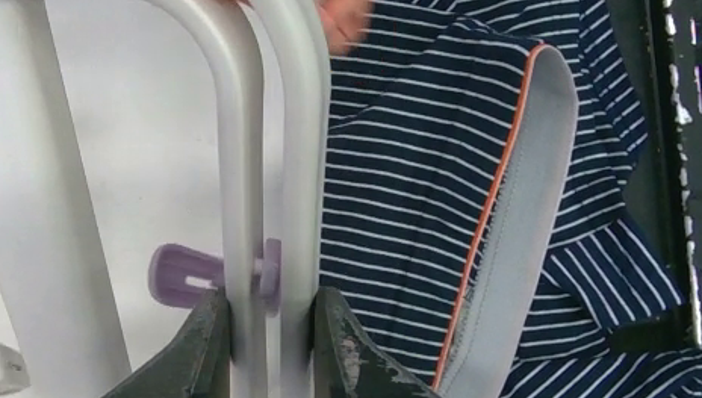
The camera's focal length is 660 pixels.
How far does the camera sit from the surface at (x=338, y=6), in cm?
14.1 cm

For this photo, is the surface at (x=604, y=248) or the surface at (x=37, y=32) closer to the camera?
the surface at (x=37, y=32)

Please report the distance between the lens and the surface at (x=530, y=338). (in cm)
28.3 cm

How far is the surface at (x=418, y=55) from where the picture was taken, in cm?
27.2 cm

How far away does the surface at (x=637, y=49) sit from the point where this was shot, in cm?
28.5 cm

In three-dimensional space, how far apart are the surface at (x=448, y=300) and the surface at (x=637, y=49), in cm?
13.1 cm

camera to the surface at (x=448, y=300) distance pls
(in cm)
27.0 cm

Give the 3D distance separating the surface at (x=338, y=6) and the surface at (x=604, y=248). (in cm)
18.6 cm

